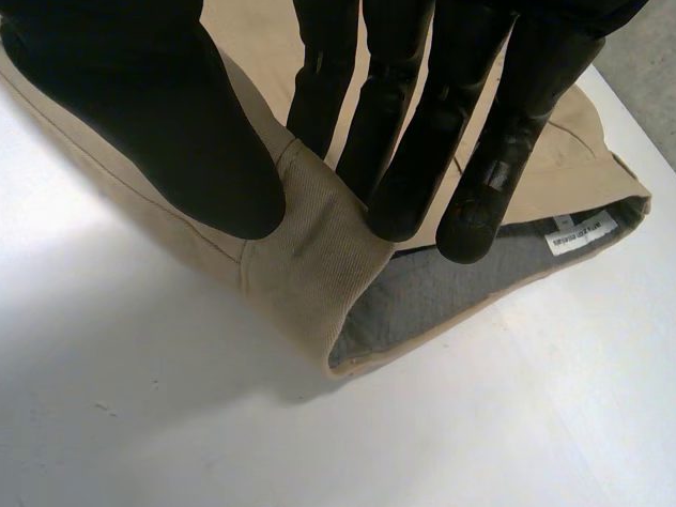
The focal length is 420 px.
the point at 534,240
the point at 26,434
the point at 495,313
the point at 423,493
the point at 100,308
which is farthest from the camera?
the point at 534,240

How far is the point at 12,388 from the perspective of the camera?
0.400 feet

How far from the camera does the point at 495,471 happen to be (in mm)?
195

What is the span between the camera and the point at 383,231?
12.0 centimetres

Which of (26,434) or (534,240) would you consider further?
(534,240)

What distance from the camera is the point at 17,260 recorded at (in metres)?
0.136

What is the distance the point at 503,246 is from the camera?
270 millimetres

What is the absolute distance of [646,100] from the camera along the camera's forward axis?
61.1 cm

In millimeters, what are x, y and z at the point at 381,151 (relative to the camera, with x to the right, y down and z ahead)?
(15, -35, 143)

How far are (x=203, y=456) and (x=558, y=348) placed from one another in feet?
0.716

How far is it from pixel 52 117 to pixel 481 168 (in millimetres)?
152

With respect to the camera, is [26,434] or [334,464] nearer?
[26,434]

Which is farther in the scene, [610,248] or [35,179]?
[610,248]

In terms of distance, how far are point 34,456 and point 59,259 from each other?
0.061m

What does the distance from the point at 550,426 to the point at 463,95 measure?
0.632ft

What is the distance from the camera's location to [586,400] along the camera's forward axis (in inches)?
9.90

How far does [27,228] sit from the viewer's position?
0.141 meters

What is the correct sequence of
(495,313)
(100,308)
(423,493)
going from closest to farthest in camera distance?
(100,308) < (423,493) < (495,313)

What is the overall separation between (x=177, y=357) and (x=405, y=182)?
0.321 ft

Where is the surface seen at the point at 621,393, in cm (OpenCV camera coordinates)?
(18.5, 9.1, 27.4)

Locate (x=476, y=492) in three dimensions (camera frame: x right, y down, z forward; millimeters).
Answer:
(61, 105, 185)

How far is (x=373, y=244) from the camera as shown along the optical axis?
12.3cm

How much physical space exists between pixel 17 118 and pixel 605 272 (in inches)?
15.15
